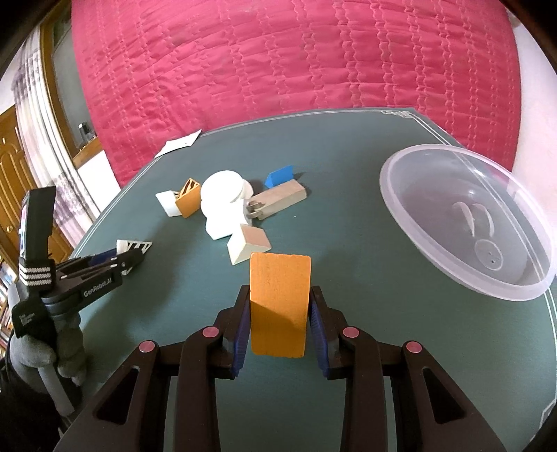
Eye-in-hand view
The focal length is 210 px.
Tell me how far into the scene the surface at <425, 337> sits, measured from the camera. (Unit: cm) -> 10.9 centimeters.
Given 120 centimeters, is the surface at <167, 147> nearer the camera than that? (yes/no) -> Yes.
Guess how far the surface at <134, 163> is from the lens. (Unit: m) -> 0.709 meters.
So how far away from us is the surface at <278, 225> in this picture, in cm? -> 21.8 centimeters.
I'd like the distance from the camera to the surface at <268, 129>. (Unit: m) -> 0.455 meters.
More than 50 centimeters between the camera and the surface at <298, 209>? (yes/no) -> No.
